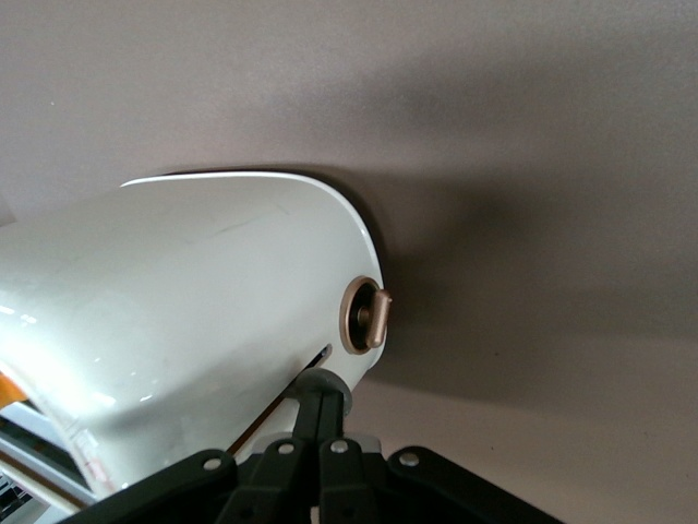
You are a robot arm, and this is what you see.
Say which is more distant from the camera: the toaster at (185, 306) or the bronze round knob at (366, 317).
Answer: The bronze round knob.
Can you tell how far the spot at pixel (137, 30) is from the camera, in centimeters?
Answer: 26.3 centimeters.
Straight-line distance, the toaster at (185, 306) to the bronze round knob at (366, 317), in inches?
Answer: 3.7 inches.
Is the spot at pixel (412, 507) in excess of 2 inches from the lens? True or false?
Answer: True.
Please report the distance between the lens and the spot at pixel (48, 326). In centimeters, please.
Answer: 12.7 centimeters.
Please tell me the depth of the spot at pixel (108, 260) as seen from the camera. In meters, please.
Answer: 0.147 meters.
